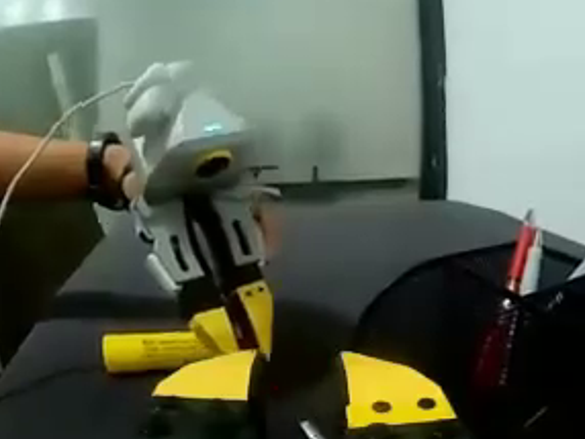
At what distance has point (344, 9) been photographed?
85.7 cm

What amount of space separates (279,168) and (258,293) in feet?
2.163

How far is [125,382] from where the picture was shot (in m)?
0.292

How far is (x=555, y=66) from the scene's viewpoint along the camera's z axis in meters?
0.547

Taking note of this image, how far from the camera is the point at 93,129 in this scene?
0.863 m

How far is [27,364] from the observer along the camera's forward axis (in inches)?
11.59

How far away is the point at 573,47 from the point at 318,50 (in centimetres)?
53.5

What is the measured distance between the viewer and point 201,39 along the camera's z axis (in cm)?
83.7

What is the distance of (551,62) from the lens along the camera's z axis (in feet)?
1.817

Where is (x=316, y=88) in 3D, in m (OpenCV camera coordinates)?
(0.050, -0.280, 0.896)

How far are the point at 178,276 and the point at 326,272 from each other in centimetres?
27.6

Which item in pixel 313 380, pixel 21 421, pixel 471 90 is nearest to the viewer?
pixel 21 421

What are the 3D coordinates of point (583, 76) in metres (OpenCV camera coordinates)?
(0.419, -0.190, 0.492)

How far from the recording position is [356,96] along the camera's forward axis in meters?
0.911

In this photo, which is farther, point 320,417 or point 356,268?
point 356,268

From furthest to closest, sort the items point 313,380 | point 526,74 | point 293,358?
point 526,74 > point 293,358 > point 313,380

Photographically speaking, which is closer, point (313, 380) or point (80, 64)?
point (313, 380)

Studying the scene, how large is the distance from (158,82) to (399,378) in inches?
8.63

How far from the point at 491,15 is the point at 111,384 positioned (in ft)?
2.673

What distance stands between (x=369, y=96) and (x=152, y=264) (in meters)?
0.750

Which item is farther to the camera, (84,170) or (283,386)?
(84,170)

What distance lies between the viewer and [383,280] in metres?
0.487

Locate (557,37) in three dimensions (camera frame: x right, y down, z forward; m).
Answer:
(0.407, -0.264, 0.526)
